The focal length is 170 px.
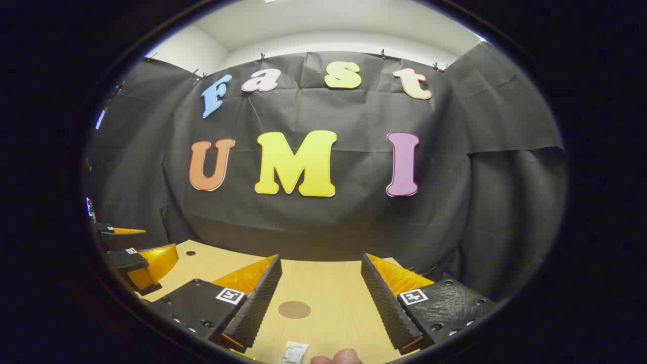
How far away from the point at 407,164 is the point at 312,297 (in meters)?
0.722

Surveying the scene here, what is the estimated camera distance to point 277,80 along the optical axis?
2.134ft

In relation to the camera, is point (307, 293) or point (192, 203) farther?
point (192, 203)

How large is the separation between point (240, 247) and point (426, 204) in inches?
36.64

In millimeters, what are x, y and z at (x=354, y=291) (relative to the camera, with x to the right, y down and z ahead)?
(100, 406, 429)

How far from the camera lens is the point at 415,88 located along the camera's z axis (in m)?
0.683

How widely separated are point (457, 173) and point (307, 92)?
37.01 inches

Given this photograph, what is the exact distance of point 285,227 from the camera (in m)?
0.654

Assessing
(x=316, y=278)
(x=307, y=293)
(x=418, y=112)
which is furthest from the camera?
(x=418, y=112)

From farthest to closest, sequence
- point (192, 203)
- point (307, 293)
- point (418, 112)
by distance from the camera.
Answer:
point (418, 112) > point (192, 203) > point (307, 293)

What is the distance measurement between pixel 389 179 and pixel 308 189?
1.186 ft

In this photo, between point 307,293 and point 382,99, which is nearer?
point 307,293

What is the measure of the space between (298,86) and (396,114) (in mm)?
530

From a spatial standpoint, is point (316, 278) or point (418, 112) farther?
point (418, 112)

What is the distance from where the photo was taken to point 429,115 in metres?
0.667

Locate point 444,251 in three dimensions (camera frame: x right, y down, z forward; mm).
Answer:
(698, 430, 678)

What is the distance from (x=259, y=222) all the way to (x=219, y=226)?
0.216 meters

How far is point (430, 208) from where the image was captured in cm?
67.7

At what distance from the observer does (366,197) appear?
2.184 feet

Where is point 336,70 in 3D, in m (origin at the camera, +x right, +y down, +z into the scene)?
(0.069, -0.757, 0.693)

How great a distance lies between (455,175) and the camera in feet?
2.208

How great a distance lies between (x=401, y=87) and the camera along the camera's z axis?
697mm

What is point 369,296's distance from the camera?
1.307 ft
